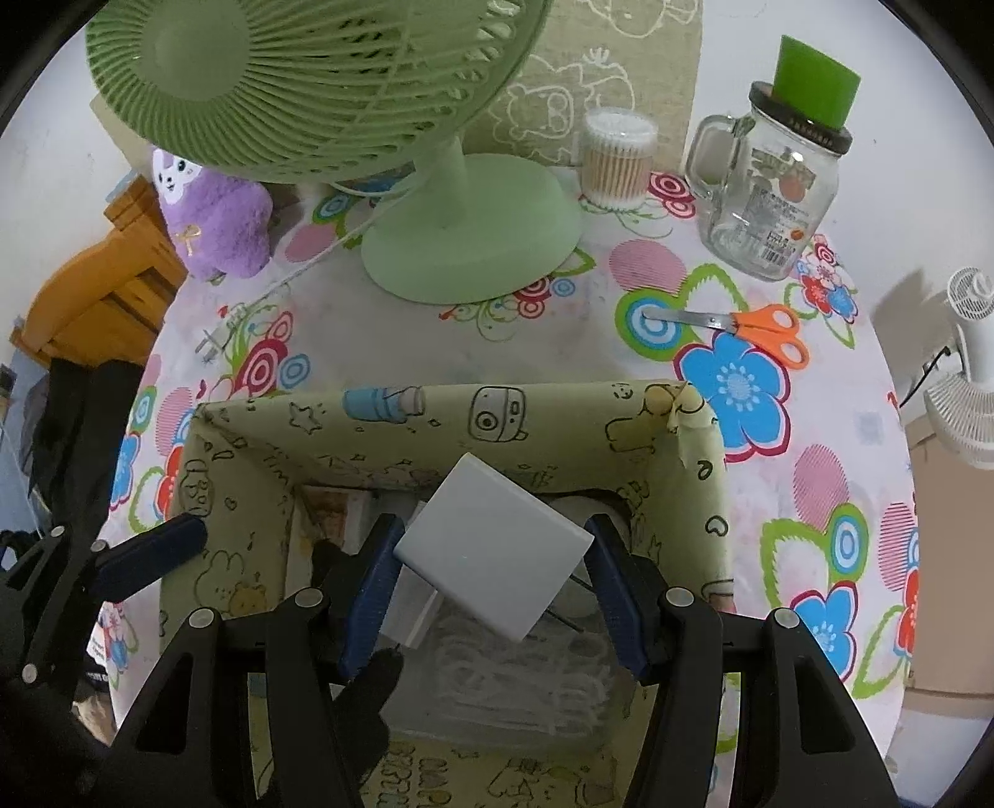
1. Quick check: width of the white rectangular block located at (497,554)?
1.7 in
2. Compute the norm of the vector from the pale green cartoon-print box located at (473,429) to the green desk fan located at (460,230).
7.3 in
